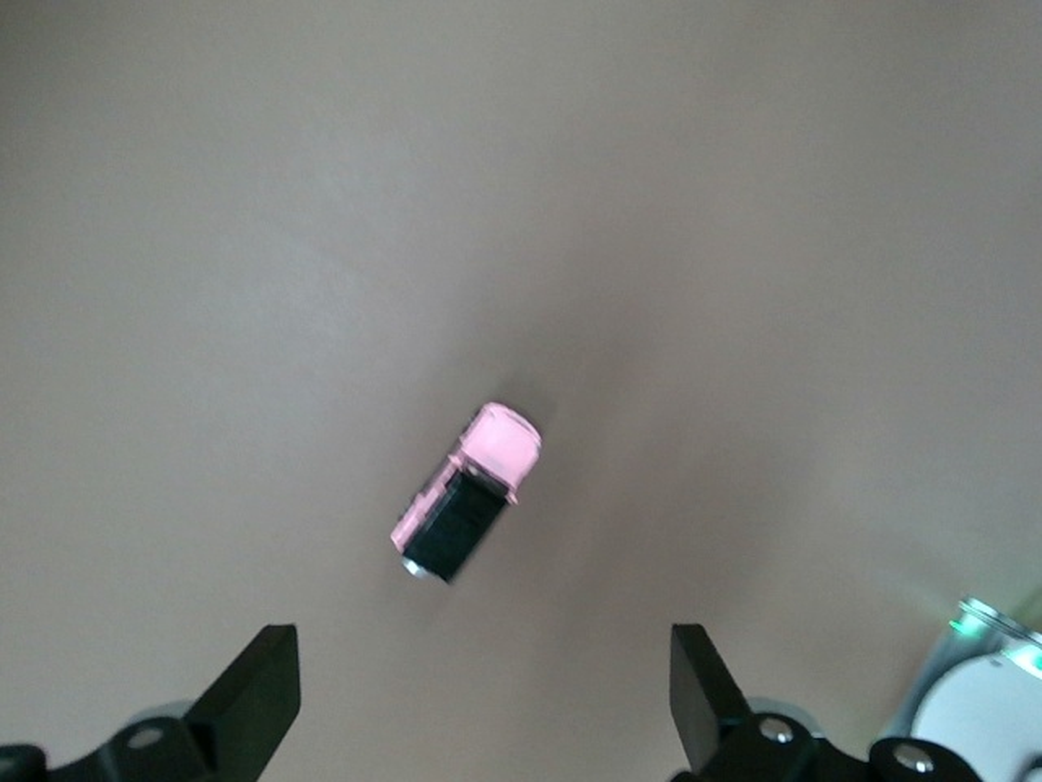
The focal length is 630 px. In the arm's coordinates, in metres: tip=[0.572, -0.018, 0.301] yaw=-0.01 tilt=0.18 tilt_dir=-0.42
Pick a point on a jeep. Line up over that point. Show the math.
Jeep: at (468, 494)
Spot straight below the gripper: (444, 419)
Offset right in the image ≈ 0.011 m
Offset up in the image ≈ -0.043 m
Image right, in the arm's axes = (cos(yaw), sin(yaw)) = (cos(-0.01), sin(-0.01)) = (1.000, -0.010)
Image up, in the arm's axes = (-sin(yaw), cos(yaw)) = (0.010, 1.000)
Move = offset right * image right + offset up * image up = 0.011 * (1.000, -0.010) + (-0.043) * (0.010, 1.000) = (0.011, -0.043) m
Goal = tip + move = (0.572, -0.018) + (0.011, -0.043) = (0.583, -0.061) m
Distance to move = sqrt(0.011^2 + (-0.043)^2) = 0.044 m
Lined up to begin with (within 0.02 m)? 0.044 >= 0.02, so no
